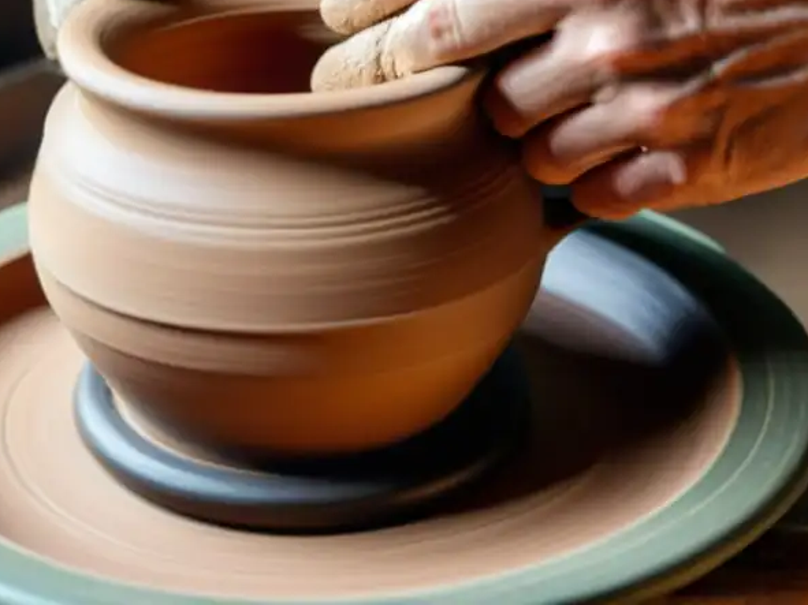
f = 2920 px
Guess how far the wet clay pot located at (272, 219) is from the lens. Answer in meters. -> 0.934
Guess how far the surface at (254, 200) is from the lens. Answer in meters. -> 0.937
Guess how far the surface at (421, 362) is from the lens. Answer in meters. -> 0.955
Guess how far the surface at (537, 357) is from the lens. Answer in meters. -> 1.073
